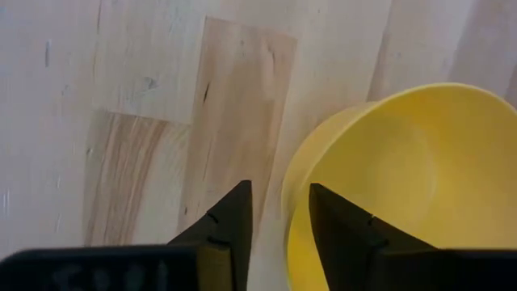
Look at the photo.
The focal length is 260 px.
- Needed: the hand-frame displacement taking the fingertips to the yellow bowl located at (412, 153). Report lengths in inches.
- Head 2.8in to the right, 0.2in up and 1.4in forward.
